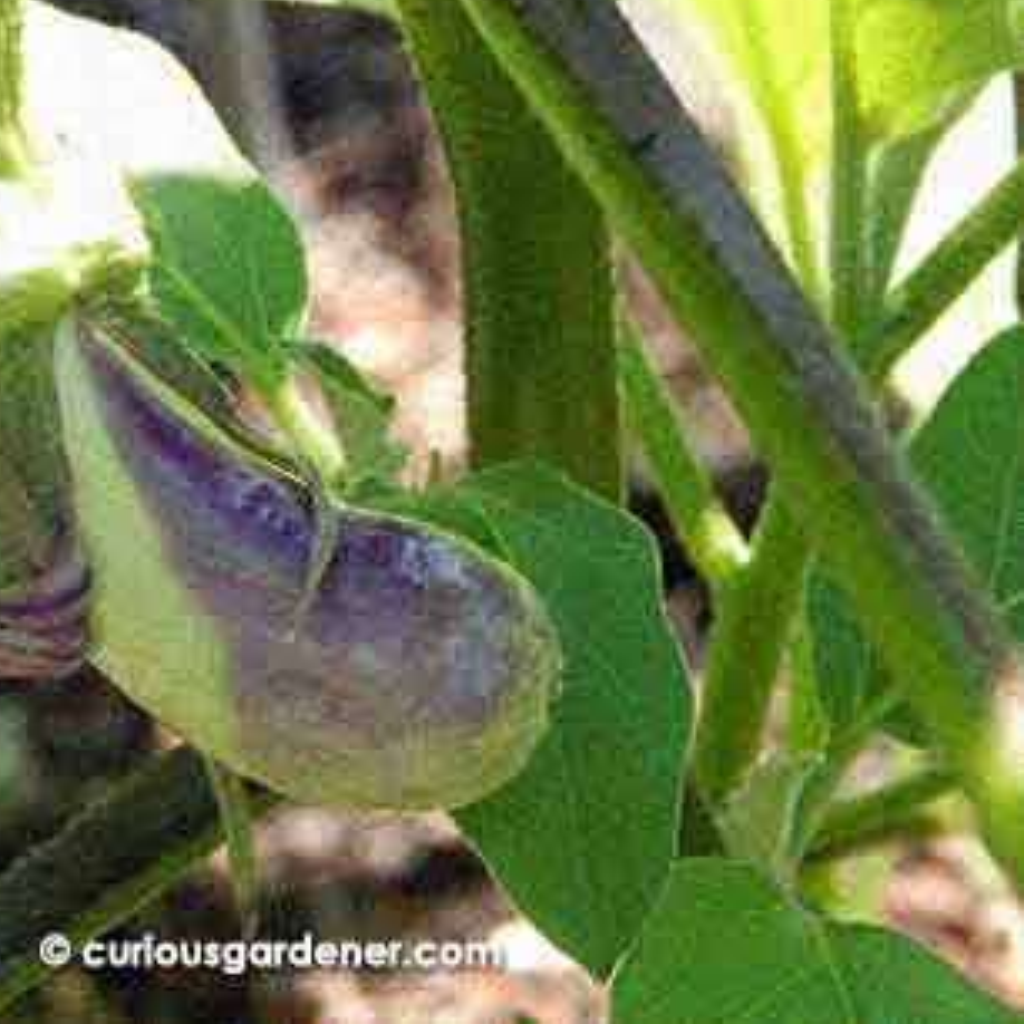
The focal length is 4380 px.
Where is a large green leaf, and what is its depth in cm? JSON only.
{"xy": [75, 88], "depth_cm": 45.4}
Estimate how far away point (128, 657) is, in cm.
35.0
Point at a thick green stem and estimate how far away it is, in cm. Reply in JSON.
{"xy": [747, 650], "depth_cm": 47.8}
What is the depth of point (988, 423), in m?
0.471
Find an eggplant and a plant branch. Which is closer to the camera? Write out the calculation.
Eggplant: pixel (289, 607), depth ~ 34.8 cm
Plant branch: pixel (677, 466), depth ~ 49.1 cm
Depths: 34.8 < 49.1
Closer: eggplant
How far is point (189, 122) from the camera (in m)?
0.460
